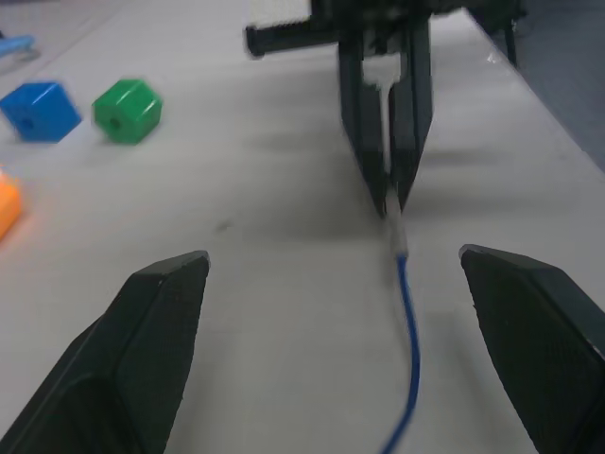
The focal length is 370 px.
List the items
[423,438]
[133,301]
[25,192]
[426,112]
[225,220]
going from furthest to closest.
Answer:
[25,192], [225,220], [426,112], [423,438], [133,301]

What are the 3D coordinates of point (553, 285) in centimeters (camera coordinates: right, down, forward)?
(4.7, 1.1, 6.9)

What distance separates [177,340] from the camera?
3.05 inches

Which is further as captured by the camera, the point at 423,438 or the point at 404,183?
the point at 404,183

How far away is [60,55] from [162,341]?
418 mm

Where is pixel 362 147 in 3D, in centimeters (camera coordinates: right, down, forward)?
(2.3, -2.9, 14.1)

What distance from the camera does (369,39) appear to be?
15.3 cm

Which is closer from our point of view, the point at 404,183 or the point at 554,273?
the point at 554,273

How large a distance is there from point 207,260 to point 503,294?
0.072 m

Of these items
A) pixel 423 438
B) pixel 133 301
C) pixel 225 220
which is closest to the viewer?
pixel 133 301

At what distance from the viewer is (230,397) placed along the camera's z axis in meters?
0.106

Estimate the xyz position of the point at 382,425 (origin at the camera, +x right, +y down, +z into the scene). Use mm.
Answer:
(22, 55, 102)

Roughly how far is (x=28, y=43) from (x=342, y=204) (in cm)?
39.0

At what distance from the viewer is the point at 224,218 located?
171 mm

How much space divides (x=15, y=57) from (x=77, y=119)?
21.3 centimetres

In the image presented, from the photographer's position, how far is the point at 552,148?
17.7 cm

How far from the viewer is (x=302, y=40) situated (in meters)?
0.174

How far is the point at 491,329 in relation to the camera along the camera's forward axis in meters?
0.085

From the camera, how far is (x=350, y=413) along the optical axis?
106mm

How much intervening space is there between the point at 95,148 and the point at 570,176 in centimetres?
25.9

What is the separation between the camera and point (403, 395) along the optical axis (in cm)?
10.7

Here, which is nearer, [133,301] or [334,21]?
[133,301]
